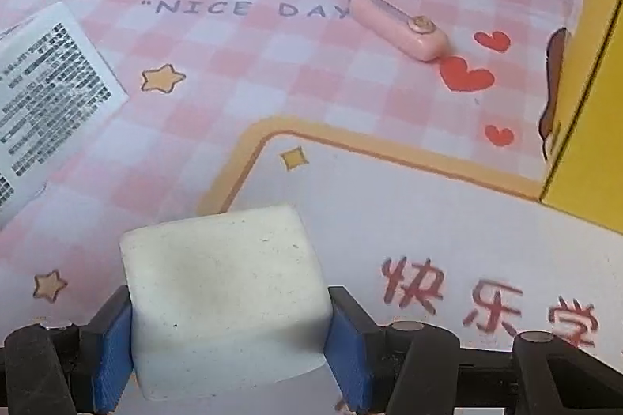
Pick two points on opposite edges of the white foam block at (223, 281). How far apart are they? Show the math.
True size ≈ 4.3 cm
Endpoints: (213, 216), (241, 388)
Apparent size = √((241 − 213)² + (388 − 216)²) = 174 px
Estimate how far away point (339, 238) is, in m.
0.25
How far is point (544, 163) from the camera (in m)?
0.27
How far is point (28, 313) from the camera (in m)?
0.23
